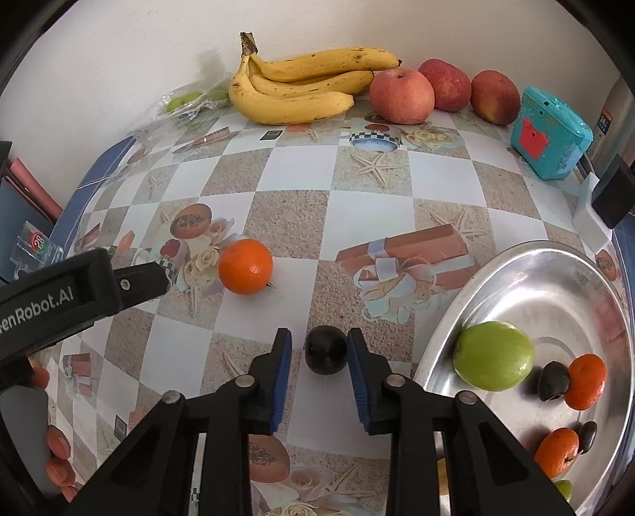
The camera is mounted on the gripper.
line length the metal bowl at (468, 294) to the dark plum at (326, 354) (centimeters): 8
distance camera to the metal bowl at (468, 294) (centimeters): 11
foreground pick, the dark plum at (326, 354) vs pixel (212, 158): dark plum at (326, 354)
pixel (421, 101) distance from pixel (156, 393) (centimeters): 35
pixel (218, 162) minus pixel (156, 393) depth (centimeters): 9
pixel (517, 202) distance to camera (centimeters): 16
